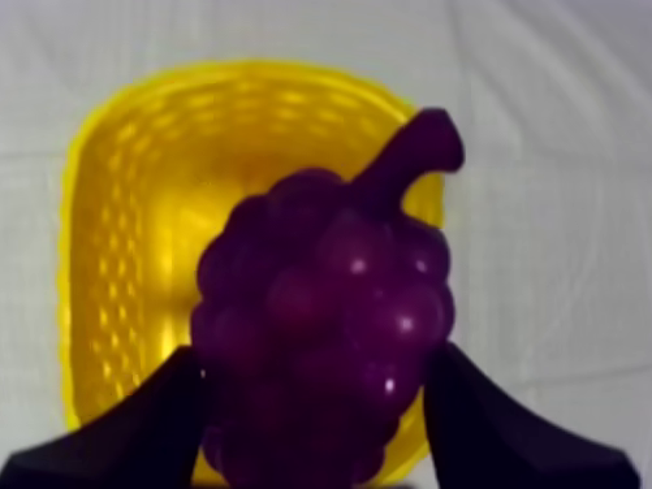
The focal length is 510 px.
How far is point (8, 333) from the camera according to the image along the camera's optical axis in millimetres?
298

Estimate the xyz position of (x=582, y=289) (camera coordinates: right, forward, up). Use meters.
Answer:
(0.190, 0.341, -0.033)

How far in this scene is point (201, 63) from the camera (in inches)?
12.79

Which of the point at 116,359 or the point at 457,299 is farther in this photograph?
the point at 457,299

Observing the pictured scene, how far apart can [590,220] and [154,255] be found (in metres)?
0.308

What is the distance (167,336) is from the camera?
11.66 inches

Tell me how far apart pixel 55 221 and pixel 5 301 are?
68 mm

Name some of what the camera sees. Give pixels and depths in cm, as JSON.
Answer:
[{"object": "yellow basket", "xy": [137, 195], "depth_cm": 26.3}]

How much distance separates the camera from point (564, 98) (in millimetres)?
350

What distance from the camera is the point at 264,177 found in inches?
12.22

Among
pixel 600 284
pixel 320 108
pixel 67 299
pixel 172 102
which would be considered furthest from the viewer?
pixel 600 284

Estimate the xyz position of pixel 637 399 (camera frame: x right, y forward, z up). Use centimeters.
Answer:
(25.3, 34.3, -12.7)

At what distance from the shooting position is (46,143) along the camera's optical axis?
1.014 feet

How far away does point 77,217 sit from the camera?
0.202m

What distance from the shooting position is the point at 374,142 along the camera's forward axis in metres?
0.260

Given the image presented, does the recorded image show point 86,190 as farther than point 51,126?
No

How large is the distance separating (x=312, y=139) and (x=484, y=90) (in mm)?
148

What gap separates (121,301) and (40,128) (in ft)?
0.522
